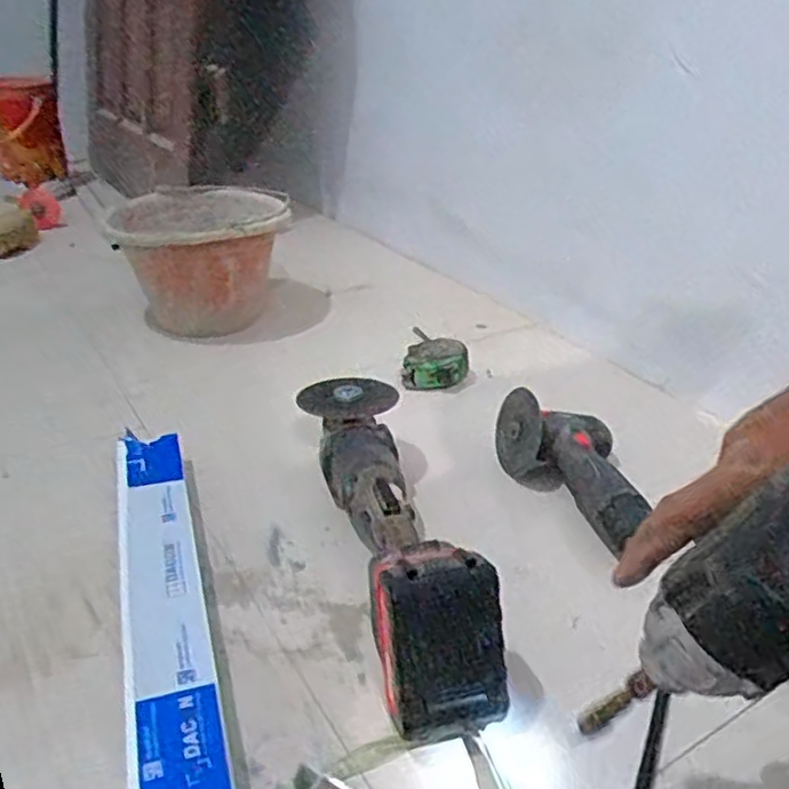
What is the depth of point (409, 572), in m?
0.57
